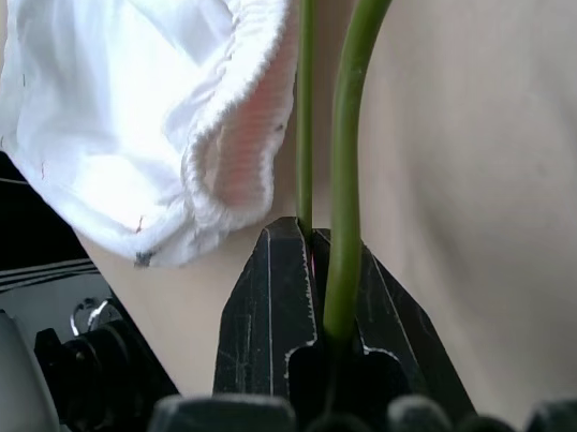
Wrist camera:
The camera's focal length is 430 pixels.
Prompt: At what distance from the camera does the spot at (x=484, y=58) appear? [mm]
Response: 103 millimeters

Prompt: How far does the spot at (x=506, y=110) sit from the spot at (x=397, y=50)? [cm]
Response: 3.3 centimeters

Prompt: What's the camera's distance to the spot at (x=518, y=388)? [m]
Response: 0.107 meters

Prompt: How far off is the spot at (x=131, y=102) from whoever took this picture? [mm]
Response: 201 millimeters

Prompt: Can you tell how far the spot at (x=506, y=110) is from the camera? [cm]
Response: 10.1 centimeters

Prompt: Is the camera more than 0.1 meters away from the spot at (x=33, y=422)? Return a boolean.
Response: true

